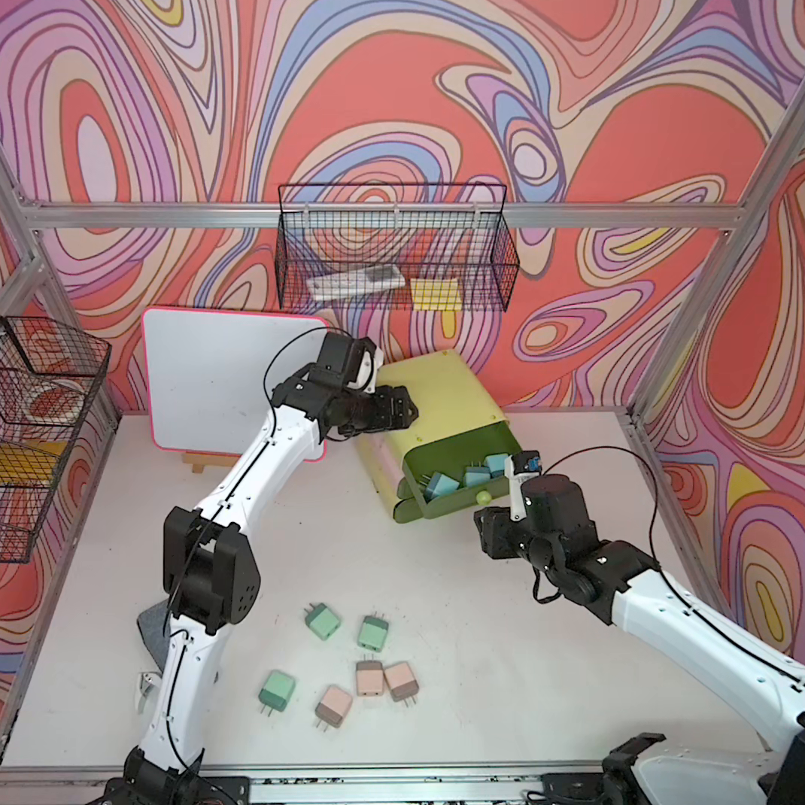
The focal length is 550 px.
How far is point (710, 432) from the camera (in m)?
1.02
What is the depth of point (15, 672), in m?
0.92
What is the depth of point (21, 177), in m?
0.87
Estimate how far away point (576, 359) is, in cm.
116.5
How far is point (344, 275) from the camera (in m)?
0.90
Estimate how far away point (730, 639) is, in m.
0.49
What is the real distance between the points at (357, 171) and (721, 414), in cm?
76.6
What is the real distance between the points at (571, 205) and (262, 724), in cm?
96.2
